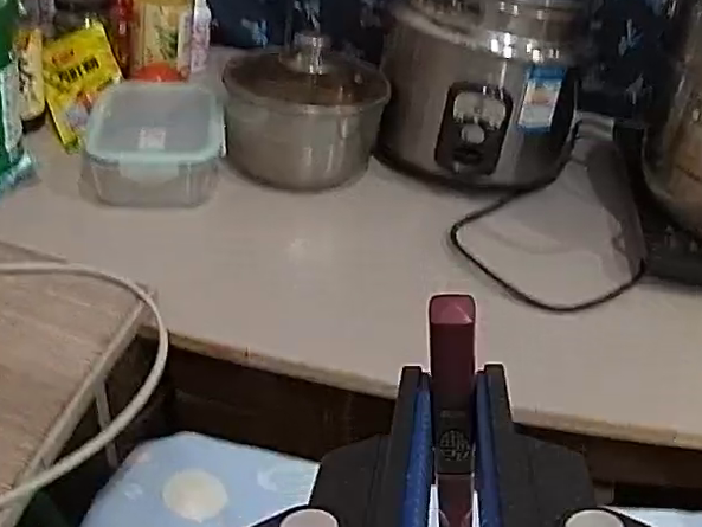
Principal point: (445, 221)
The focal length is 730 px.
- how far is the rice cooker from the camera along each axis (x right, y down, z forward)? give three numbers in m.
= (0.035, -0.158, 0.753)
